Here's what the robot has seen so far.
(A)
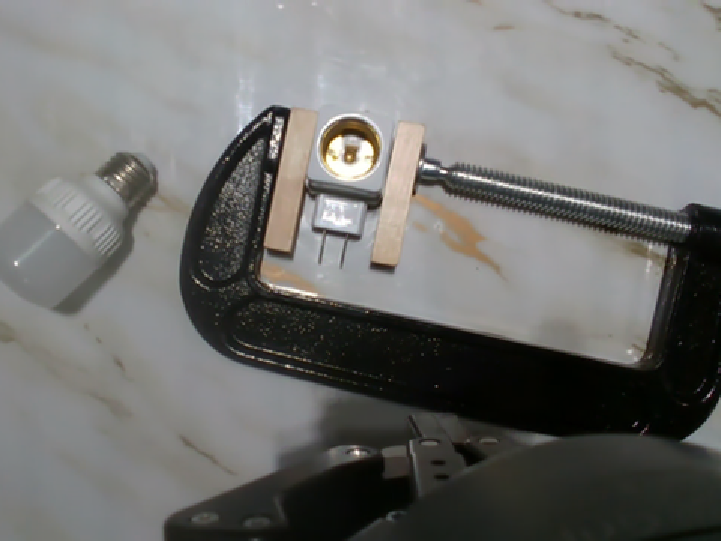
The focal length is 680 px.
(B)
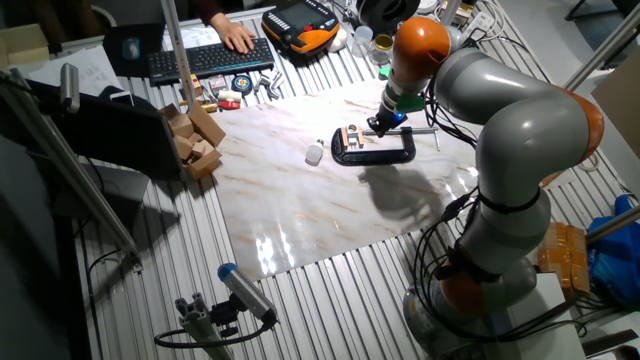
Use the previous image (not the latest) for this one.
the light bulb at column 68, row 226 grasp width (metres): 0.048
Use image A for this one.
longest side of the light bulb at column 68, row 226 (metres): 0.092
